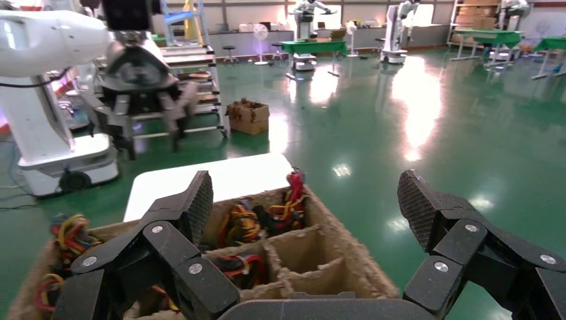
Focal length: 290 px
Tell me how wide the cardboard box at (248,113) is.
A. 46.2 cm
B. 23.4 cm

A. 46.2 cm

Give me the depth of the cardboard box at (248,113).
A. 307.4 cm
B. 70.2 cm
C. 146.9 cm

A. 307.4 cm

